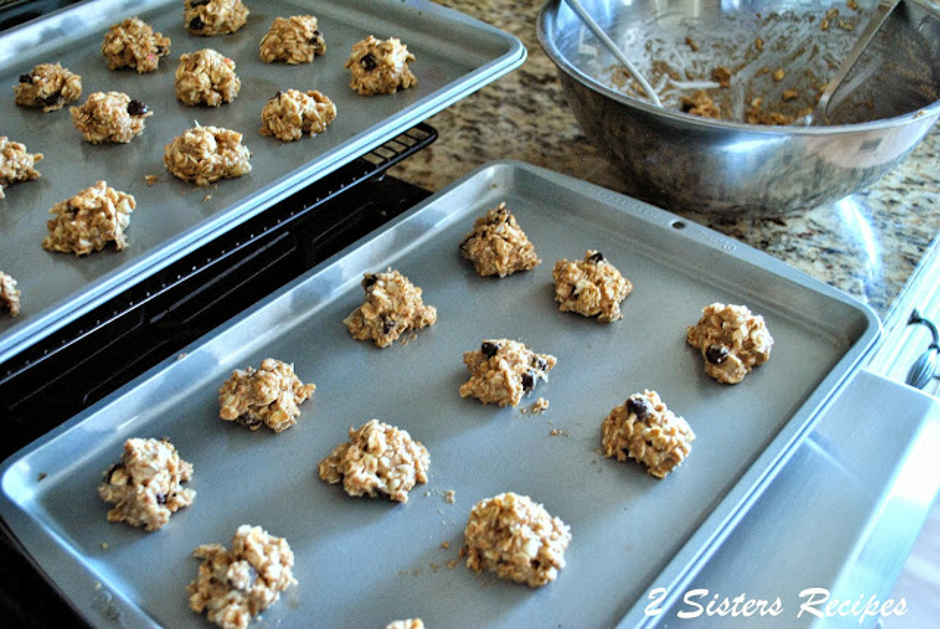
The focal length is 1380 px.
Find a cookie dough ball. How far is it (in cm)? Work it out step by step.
Position in the image: (378, 462)
Opposite edges: (317, 465), (429, 460)
Size in pixels = √((429 − 317)² + (465 − 460)²) = 112 px
True size ≈ 4.8 cm
Distance from the camera = focal length × true size ÷ size in pixels = 1380 × 4.8 ÷ 112 = 59.1 cm
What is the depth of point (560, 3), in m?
0.77
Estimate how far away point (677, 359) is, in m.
0.66
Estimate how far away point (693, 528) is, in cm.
57.8
